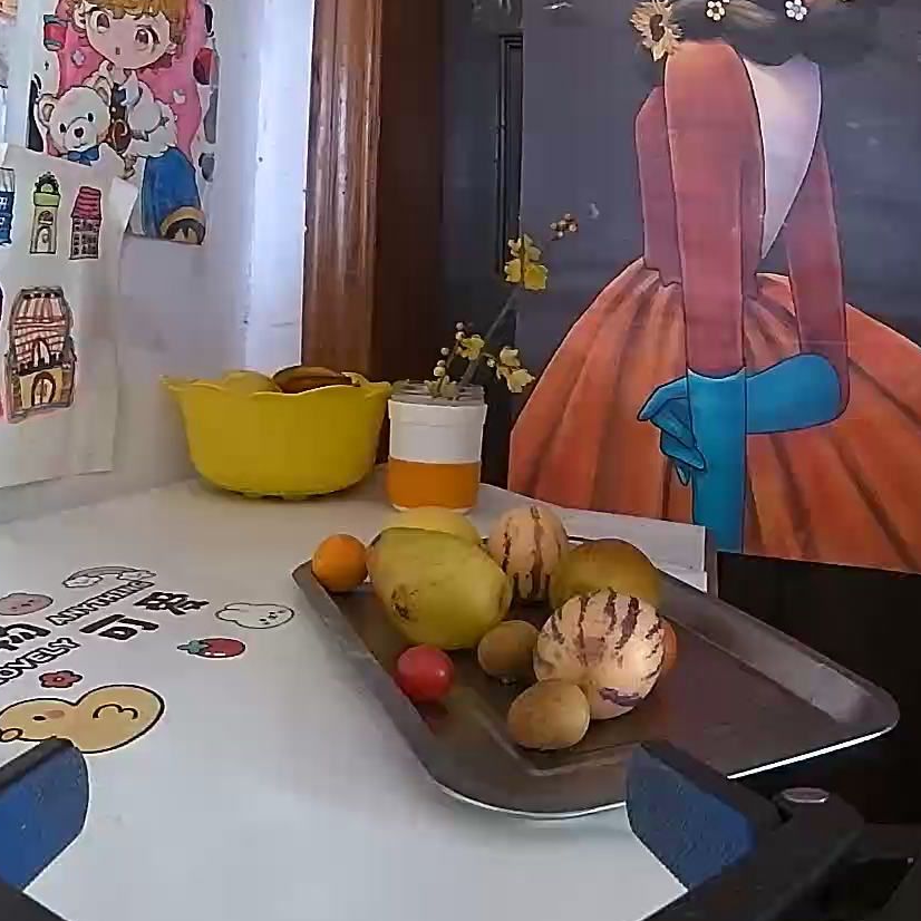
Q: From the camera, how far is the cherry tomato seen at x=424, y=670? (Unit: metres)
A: around 0.333 metres
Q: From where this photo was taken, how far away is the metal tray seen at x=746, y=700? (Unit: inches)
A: around 12.6 inches
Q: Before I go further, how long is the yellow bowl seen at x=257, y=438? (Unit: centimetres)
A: around 16.7 centimetres
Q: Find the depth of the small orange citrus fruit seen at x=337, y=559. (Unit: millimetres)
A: around 474 millimetres
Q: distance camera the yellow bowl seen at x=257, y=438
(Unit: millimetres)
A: around 682 millimetres
